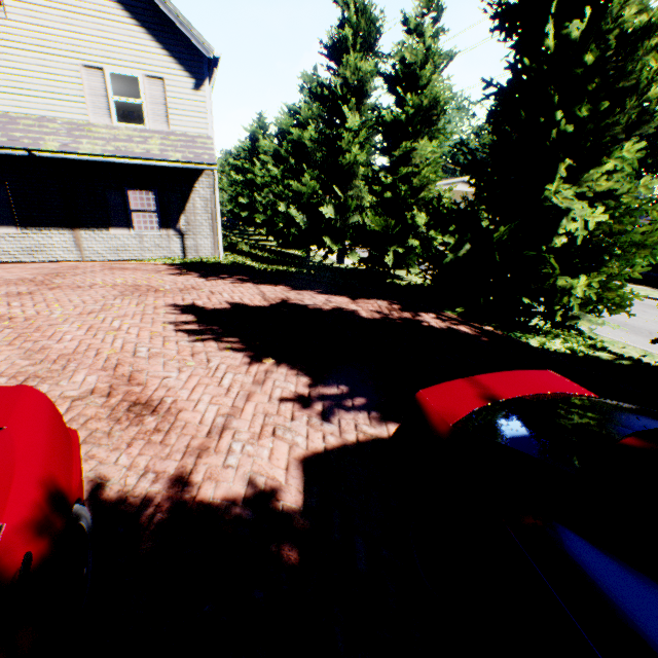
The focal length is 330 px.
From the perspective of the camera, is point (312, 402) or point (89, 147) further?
point (89, 147)

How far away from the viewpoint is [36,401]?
2078mm

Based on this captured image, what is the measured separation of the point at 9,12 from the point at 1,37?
71 centimetres

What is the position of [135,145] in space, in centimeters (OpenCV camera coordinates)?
(-638, -604, 1084)

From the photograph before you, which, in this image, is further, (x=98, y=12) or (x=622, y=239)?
(x=98, y=12)

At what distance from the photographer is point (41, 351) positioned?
183 inches

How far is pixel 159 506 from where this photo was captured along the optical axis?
2.71 meters

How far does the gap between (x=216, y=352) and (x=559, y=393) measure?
4.21m

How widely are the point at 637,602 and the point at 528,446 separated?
0.73 metres

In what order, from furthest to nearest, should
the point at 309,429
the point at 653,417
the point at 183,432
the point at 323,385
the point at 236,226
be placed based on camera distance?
the point at 236,226, the point at 323,385, the point at 309,429, the point at 183,432, the point at 653,417

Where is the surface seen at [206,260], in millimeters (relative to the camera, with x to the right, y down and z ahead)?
(-4545, -2529, 12172)

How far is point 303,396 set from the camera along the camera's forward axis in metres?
4.25

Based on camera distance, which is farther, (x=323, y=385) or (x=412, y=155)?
(x=412, y=155)

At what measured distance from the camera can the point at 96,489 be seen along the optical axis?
2750 millimetres

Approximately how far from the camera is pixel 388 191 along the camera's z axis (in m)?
12.2

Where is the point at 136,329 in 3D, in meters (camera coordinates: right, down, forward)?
(-3.27, 0.01, 5.57)

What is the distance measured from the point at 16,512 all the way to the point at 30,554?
207mm

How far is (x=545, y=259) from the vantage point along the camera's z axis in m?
7.09

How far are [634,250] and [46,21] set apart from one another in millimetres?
16962

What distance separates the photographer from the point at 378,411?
4.12m

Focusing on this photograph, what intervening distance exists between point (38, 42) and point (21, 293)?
8.15 meters

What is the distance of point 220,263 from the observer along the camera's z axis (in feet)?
38.7

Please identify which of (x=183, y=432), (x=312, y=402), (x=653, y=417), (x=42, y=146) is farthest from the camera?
(x=42, y=146)
